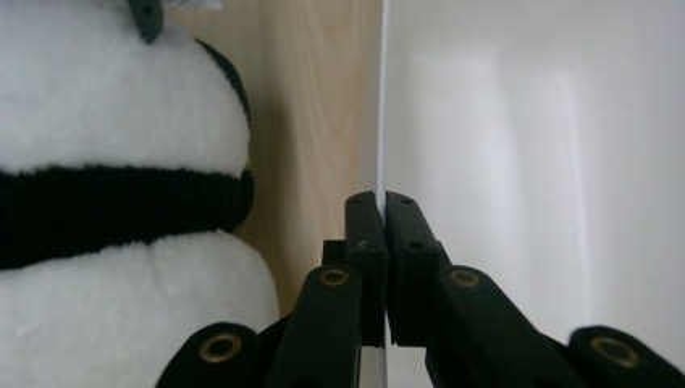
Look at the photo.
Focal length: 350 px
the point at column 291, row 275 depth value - 23.3 cm
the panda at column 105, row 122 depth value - 12.6 cm
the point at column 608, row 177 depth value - 21.7 cm
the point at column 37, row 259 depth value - 12.0 cm
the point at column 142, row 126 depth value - 13.1 cm
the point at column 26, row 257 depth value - 11.9 cm
